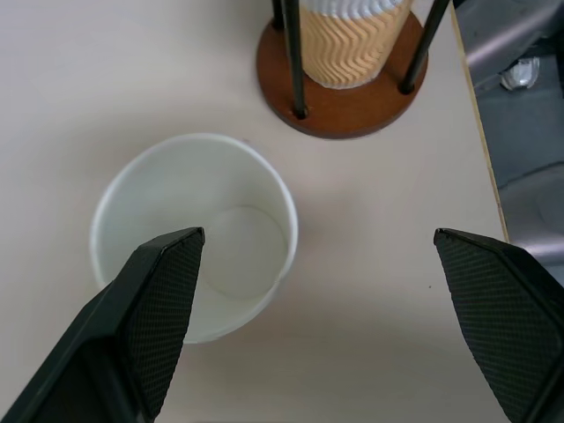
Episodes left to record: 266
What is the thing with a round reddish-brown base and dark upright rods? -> It's a holder or stand with a tan ridged item, likely a paper cup, inside it.
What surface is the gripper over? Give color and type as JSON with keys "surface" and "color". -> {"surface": "tabletop", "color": "off-white"}
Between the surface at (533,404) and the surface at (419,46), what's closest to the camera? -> The surface at (533,404)
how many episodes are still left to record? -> 266 episodes
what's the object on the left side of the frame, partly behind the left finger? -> It's an empty white bowl.
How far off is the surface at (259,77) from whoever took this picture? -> 22.7 cm
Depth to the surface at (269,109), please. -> 22.8 cm
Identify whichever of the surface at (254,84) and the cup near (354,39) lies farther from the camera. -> The surface at (254,84)
